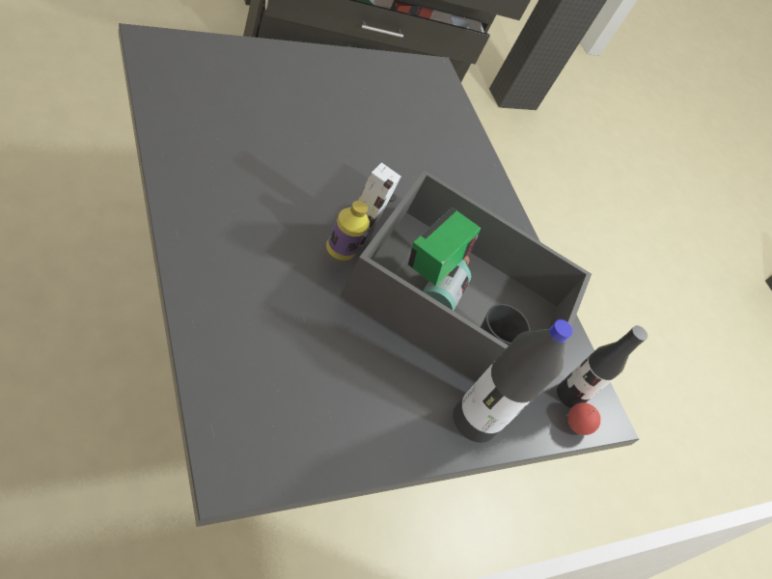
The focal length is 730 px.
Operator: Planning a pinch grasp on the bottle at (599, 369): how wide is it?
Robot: about 0.06 meters
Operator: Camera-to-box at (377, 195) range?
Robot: about 1.36 meters
